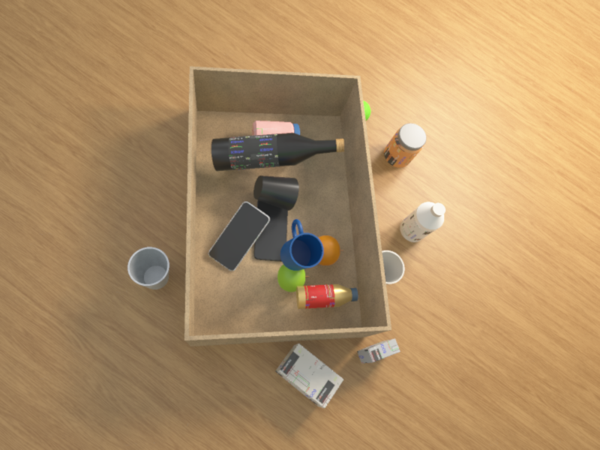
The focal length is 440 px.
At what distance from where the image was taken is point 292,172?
1.14m

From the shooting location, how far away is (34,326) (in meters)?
0.93

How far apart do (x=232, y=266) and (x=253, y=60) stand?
1.950ft

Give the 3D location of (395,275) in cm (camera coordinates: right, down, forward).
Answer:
(22.4, 11.9, 103.9)

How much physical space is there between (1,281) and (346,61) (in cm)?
103.5

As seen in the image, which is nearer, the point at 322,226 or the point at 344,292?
the point at 344,292

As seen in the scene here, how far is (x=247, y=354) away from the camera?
0.98 m

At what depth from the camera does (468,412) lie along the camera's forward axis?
1.02m

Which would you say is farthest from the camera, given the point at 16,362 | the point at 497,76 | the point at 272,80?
the point at 497,76

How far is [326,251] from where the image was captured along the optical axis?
1.01 m

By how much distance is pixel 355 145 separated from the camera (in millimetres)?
1081

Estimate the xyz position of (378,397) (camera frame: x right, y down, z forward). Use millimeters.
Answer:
(177, 389, 1001)

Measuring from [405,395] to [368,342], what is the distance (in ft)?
0.47

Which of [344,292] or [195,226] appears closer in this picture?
[344,292]

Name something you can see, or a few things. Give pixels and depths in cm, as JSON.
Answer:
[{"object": "mug", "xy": [301, 250], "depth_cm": 99.7}, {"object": "cup", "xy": [277, 191], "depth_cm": 101.8}, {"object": "phone", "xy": [271, 233], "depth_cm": 107.1}, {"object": "bottle", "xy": [422, 221], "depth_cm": 103.8}]

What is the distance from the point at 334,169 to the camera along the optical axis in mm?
1164

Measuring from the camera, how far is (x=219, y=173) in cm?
110.7

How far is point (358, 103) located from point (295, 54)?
1.073 ft
